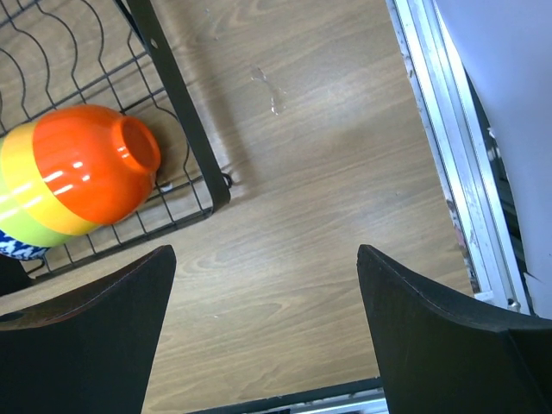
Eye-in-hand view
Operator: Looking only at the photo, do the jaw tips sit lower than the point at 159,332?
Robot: no
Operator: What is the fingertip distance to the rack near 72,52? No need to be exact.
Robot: about 0.35 m
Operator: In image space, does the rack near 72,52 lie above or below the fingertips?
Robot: above
